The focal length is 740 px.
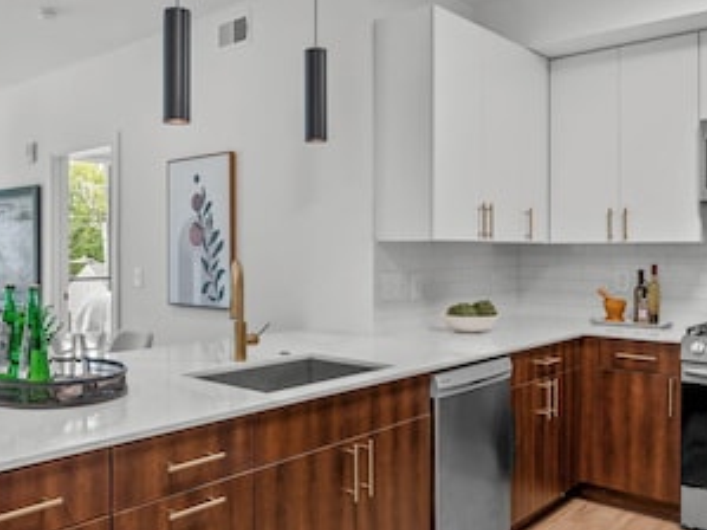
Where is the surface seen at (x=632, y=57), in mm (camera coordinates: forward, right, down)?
(3982, 1415, -1072)

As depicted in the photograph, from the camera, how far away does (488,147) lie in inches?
146

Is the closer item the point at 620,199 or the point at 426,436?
the point at 426,436

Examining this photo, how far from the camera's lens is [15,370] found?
195 cm

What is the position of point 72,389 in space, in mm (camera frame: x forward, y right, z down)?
(1894, -747, 328)

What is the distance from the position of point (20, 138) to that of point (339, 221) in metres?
3.45

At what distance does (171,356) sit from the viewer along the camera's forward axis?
110 inches

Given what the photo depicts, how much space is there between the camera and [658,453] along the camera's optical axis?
3.65 m

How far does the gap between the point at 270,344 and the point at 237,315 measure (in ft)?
1.83

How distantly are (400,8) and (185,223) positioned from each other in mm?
1717

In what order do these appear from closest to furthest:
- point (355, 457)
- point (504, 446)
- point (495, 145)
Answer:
point (355, 457) → point (504, 446) → point (495, 145)

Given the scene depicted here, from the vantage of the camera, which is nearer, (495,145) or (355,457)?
(355,457)

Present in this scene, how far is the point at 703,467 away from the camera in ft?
11.5

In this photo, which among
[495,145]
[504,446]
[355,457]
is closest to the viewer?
[355,457]

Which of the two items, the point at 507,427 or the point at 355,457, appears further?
the point at 507,427

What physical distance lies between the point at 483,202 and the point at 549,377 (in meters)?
0.87

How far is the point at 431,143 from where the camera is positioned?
3338 millimetres

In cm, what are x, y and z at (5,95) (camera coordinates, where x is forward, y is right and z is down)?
(589, -293, -143)

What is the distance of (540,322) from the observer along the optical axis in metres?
4.35

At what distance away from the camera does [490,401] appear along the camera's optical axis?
3064mm

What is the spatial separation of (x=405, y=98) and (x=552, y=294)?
179 centimetres

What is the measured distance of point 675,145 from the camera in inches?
152

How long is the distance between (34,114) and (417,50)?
356cm
